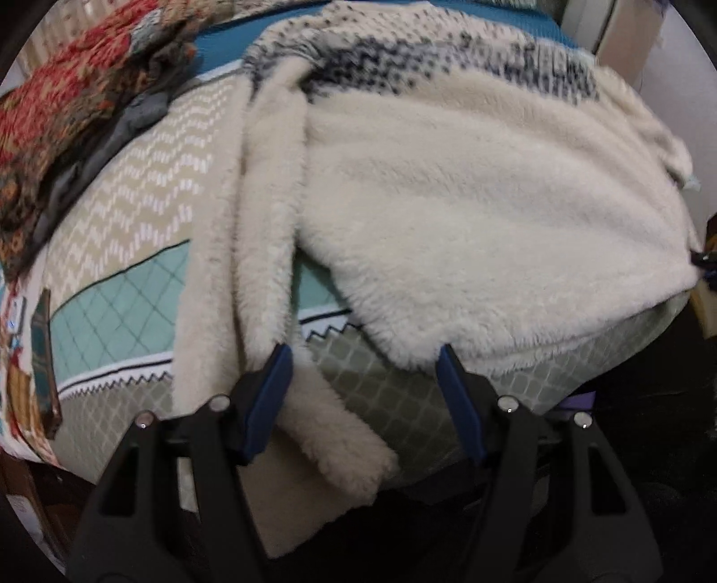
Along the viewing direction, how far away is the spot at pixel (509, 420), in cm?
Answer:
The spot at pixel (509, 420) has a depth from the camera of 6.5 centimetres.
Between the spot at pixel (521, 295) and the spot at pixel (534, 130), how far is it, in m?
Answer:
In the real scene, the spot at pixel (534, 130) and the spot at pixel (521, 295) are separated by 0.166 metres, point to point.
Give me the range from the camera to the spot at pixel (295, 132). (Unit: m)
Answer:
The range from the camera to the spot at pixel (295, 132) is 0.165 metres.
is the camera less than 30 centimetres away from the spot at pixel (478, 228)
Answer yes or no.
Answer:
yes
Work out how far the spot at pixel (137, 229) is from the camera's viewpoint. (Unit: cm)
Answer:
The z-distance from the camera to the spot at pixel (137, 229) is 17.9 centimetres.
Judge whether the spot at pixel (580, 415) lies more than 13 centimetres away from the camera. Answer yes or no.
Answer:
no
